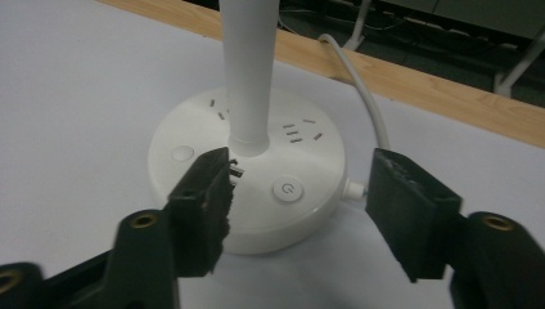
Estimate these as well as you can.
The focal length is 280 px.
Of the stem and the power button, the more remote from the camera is the power button.
